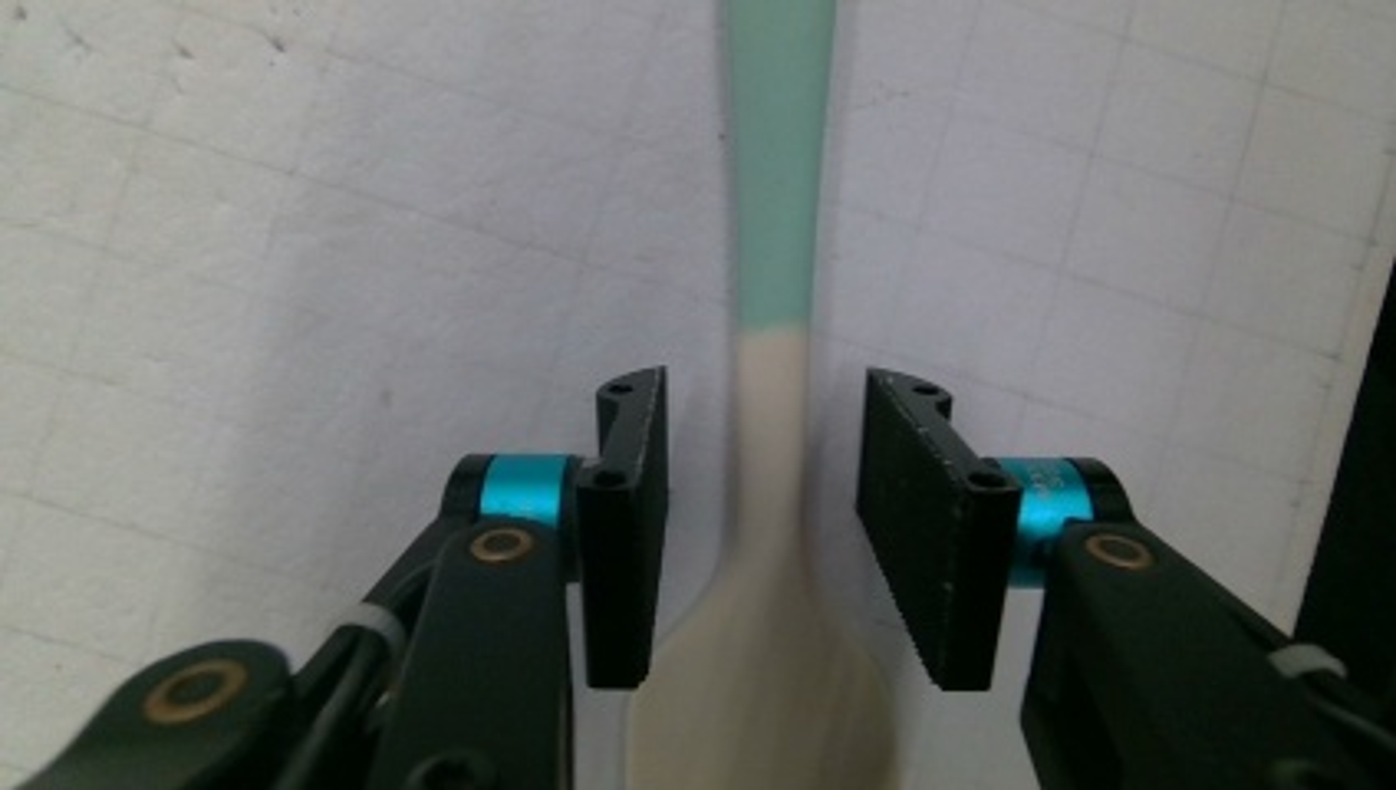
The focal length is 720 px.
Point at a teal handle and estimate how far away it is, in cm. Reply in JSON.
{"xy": [798, 106], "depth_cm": 11.2}
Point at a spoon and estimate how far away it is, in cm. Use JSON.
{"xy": [762, 706], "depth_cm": 9.8}
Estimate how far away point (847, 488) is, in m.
0.112
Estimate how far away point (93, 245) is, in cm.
11.0
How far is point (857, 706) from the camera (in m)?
0.103
